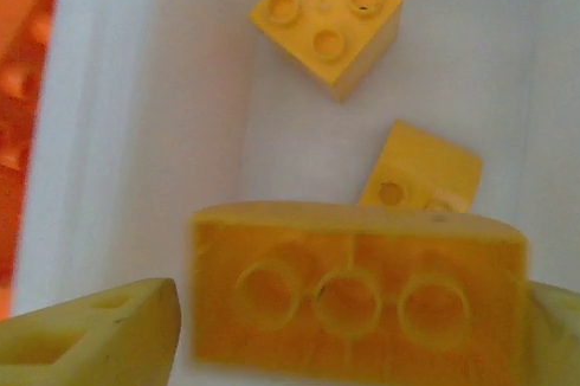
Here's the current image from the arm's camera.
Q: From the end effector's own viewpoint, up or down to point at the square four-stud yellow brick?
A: up
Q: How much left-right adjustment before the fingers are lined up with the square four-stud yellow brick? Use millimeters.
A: left by 5
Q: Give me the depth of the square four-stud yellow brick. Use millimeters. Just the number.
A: 130
